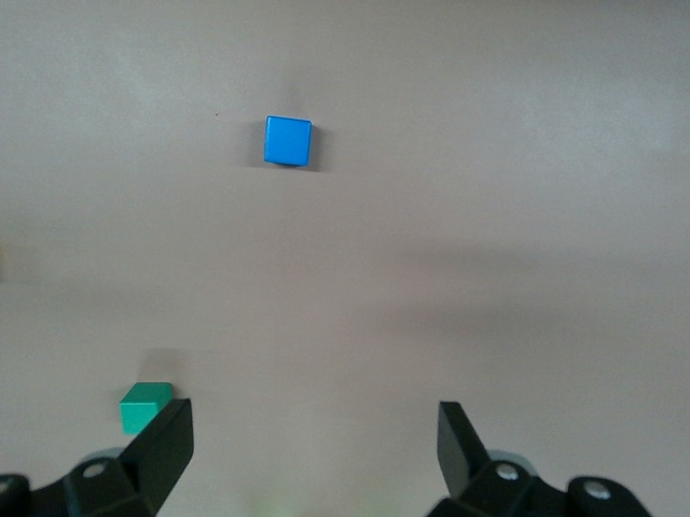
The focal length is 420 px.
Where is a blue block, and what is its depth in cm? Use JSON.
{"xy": [288, 135], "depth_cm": 46.2}
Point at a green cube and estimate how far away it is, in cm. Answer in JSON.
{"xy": [147, 397], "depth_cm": 54.5}
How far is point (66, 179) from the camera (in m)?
0.51
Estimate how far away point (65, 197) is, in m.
0.51
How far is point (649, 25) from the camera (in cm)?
50.3
